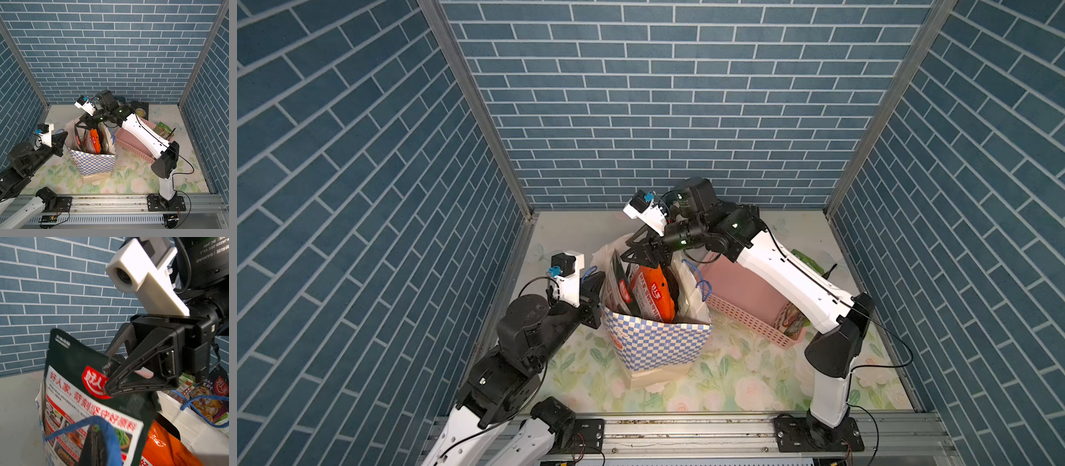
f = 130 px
The Euclidean distance from the tall black-and-white condiment packet seen at 84,399 to the spot at 139,418 measures 0.063 meters.
The Euclidean distance from the spot at 69,305 to the spot at 174,318 measures 0.512 meters.
The Euclidean distance from the spot at 57,309 to the spot at 151,347 measures 0.526 meters.
The Euclidean distance from the spot at 43,310 to the spot at 146,431 measures 0.551 meters.
The z-distance from the camera to the tall black-and-white condiment packet seen at 84,399 is 0.142 meters.
The image puts the spot at 69,305 at a depth of 0.561 meters.
Seen from the camera, the spot at 174,318 lies at a depth of 0.156 meters.
